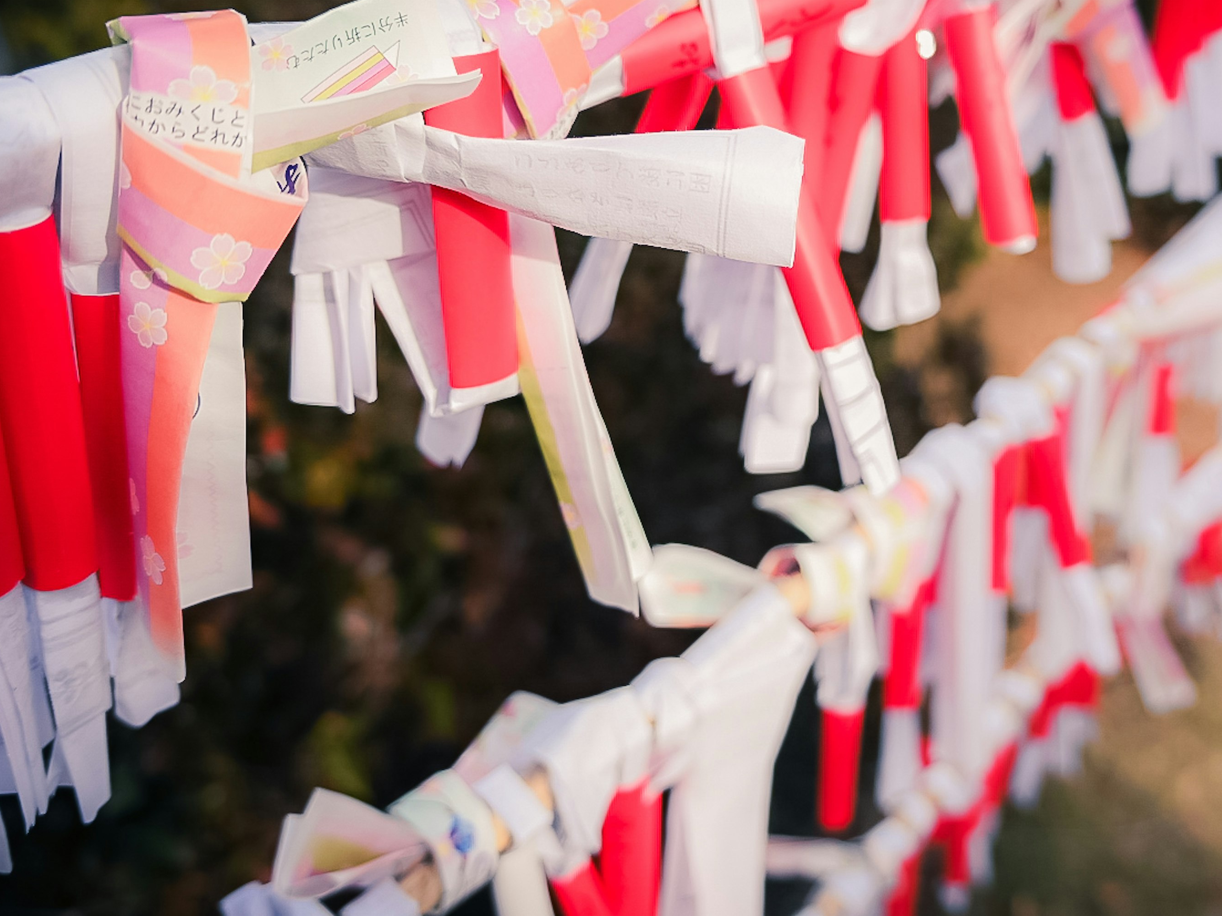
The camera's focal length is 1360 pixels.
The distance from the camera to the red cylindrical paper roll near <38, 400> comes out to 331 mm.
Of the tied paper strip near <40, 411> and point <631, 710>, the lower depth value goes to the tied paper strip near <40, 411>.
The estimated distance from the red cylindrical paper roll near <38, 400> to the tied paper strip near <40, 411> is 3 mm.
